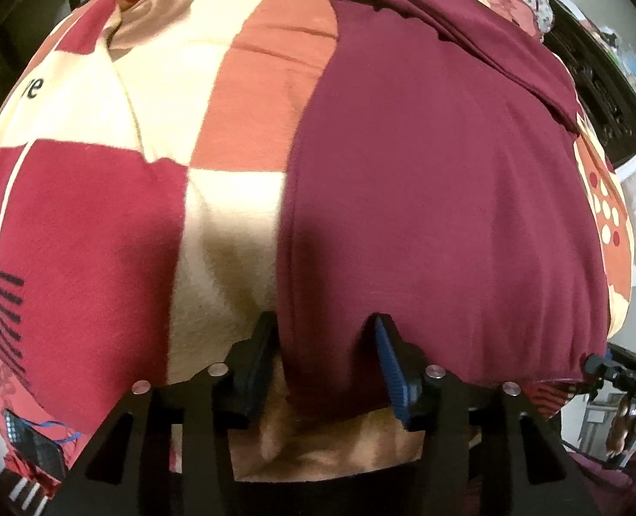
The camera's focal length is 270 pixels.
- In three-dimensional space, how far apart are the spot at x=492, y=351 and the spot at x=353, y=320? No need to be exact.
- About 9 cm.
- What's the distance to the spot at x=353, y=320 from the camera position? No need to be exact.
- Approximately 11 cm.
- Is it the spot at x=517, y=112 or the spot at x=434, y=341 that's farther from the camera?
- The spot at x=517, y=112 is further.
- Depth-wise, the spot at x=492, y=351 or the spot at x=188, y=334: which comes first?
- Looks like the spot at x=188, y=334.
